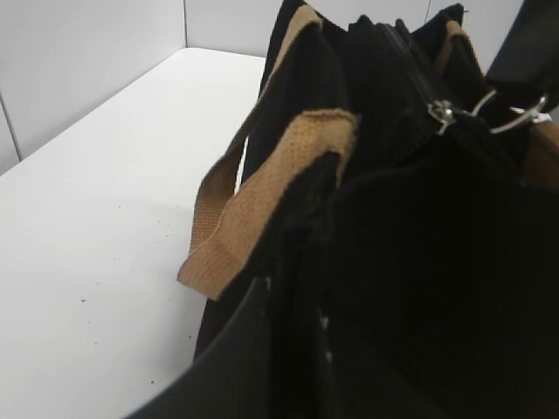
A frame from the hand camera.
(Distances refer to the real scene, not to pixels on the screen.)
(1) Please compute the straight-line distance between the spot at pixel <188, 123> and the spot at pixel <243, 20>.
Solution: approximately 29.6 cm
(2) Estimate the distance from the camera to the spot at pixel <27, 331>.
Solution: approximately 24.0 cm
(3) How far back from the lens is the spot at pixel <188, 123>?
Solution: approximately 46.7 cm
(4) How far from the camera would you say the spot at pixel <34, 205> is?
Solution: approximately 32.6 cm
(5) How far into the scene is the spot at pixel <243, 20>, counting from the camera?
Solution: approximately 68.2 cm
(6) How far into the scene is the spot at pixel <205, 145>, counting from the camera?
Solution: approximately 43.4 cm
